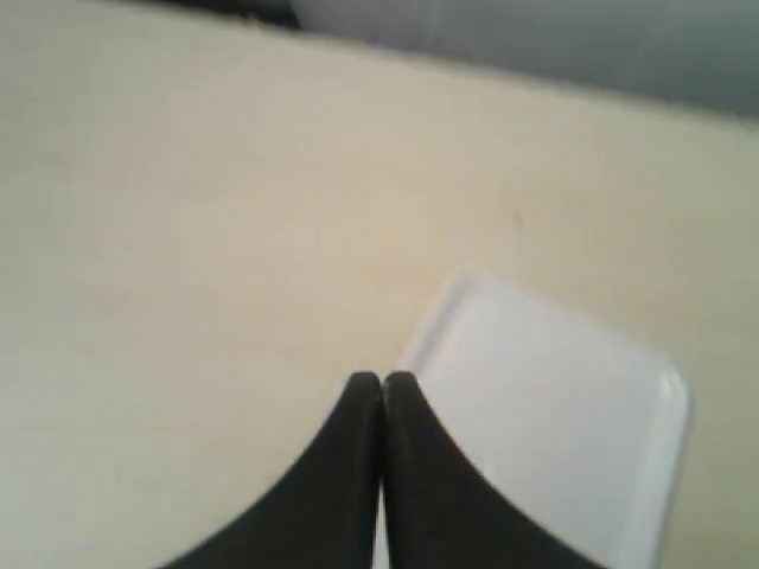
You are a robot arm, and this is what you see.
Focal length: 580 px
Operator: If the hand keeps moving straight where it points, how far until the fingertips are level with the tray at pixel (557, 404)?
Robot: about 24.9 cm
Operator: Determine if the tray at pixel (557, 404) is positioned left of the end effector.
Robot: no
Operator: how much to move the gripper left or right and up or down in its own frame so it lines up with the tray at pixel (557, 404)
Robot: right 12.5 cm, down 17.0 cm
